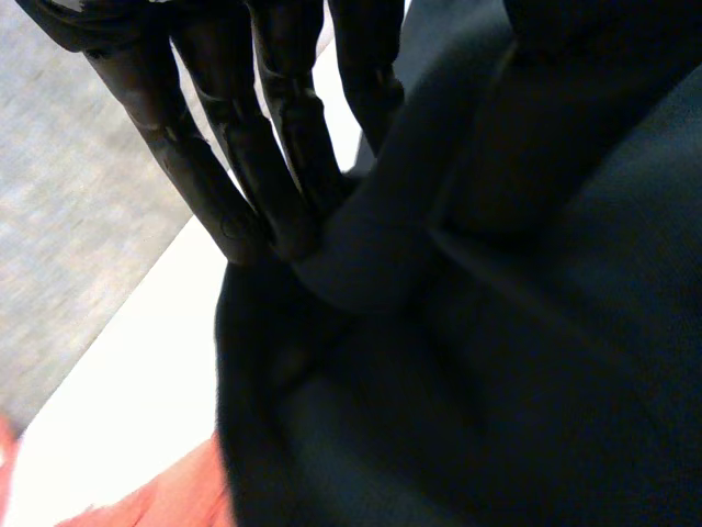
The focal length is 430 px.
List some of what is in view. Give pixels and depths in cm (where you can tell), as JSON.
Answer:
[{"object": "shorts", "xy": [461, 331]}, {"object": "orange garment", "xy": [144, 495], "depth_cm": 16.6}]

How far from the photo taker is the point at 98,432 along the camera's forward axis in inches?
11.80

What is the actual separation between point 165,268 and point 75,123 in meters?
0.181

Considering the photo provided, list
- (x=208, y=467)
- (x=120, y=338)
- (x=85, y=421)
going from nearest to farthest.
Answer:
(x=208, y=467), (x=85, y=421), (x=120, y=338)

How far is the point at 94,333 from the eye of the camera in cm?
47.0

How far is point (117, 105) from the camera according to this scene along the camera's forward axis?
480 millimetres

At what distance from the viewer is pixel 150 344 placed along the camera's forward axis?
345 mm

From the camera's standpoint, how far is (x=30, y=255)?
1.424 ft

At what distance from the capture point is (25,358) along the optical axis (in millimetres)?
434

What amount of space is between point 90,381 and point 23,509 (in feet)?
0.361

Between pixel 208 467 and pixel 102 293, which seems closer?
pixel 208 467

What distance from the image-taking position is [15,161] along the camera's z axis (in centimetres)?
42.6

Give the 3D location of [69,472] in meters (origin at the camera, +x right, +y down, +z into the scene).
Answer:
(-0.188, 0.137, 0.284)

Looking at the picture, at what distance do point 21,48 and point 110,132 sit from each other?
0.338 feet

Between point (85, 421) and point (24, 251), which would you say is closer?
point (85, 421)

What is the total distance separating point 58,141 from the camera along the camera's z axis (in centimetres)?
44.7

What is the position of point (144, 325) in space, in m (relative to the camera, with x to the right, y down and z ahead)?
(-0.187, 0.053, 0.386)

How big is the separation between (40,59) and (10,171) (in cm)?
11.9
